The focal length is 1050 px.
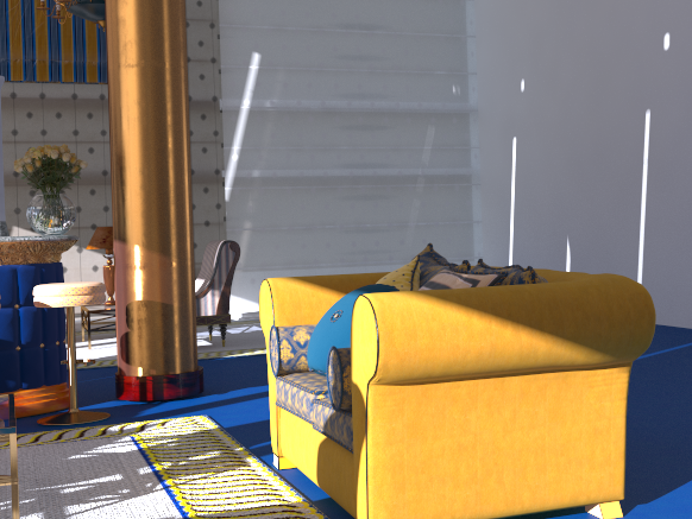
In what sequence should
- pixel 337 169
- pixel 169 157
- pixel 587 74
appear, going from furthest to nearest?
pixel 337 169
pixel 587 74
pixel 169 157

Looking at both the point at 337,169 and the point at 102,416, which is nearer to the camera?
the point at 102,416

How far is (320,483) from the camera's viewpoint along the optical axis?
3.97 meters

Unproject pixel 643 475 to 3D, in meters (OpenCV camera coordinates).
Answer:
(1.20, 0.88, 4.18)

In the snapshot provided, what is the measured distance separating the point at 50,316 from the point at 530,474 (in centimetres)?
395

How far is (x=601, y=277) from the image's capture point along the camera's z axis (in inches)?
139

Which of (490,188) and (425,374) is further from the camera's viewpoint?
(490,188)

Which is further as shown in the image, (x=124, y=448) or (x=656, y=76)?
(x=656, y=76)

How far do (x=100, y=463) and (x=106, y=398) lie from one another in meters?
2.16

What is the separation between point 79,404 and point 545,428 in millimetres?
4133

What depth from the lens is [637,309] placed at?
11.2 feet

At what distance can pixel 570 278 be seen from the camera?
3.74 metres

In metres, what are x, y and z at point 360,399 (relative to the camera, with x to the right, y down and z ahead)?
(0.05, 0.44, 3.34)

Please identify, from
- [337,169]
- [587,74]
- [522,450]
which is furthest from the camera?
[337,169]

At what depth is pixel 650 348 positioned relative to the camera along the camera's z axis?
8334mm

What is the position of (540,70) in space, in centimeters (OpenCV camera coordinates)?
(231, -226, 1237)

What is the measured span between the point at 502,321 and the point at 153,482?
1.93 metres

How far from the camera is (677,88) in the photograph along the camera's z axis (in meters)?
9.75

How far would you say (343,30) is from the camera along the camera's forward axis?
44.4ft

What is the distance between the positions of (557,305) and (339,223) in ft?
33.6

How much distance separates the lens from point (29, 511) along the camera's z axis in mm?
4180

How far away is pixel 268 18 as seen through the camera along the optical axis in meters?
13.3

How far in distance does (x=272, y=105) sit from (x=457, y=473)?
1030 centimetres
